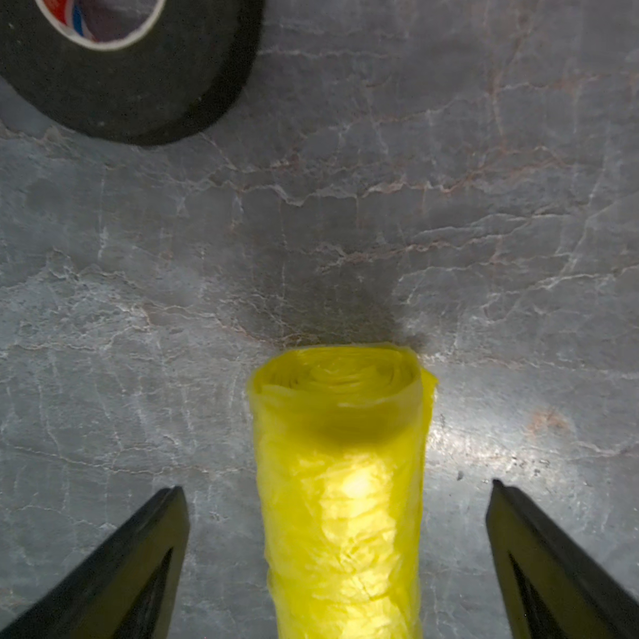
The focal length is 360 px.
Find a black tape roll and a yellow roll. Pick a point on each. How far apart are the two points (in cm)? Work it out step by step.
Black tape roll: at (146, 91), depth ≈ 10.7 cm
Yellow roll: at (342, 402), depth ≈ 11.1 cm
Difference in the image plane ≈ 10.6 cm
Depth difference = 11.1 - 10.7 = 0.4 cm
Straight-line distance = √(difference in the image plane² + depth difference²) = √(10.6² + 0.4²) = 10.6 cm
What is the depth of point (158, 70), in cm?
10.6
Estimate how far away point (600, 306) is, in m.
0.135
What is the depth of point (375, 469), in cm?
10.9
